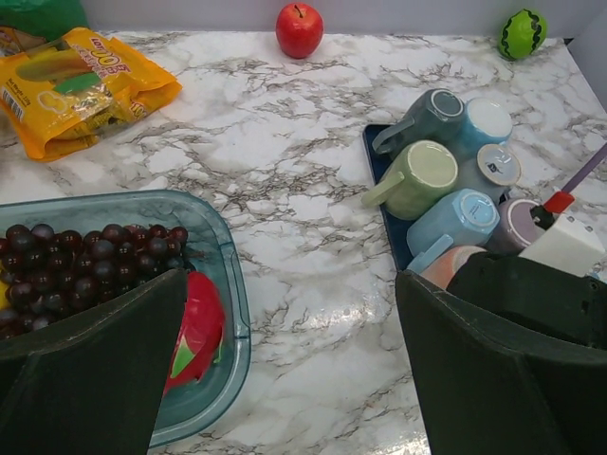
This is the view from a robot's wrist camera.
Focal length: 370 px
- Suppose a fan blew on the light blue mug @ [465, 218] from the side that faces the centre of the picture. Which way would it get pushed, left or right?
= right
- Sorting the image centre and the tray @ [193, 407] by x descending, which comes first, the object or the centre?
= the centre
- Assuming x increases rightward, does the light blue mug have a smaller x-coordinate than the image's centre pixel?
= no
